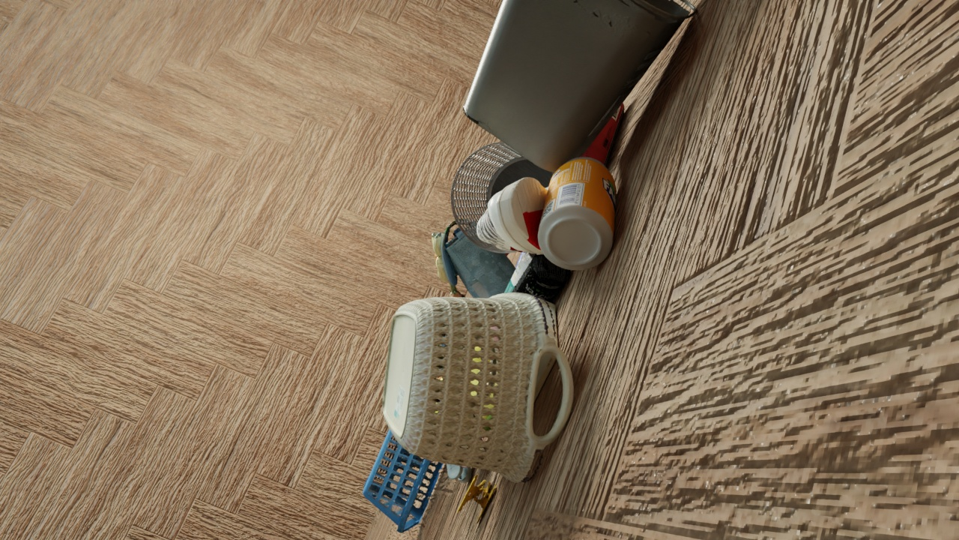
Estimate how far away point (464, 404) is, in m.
0.90
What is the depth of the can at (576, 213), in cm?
77.2
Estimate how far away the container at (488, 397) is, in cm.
71.0
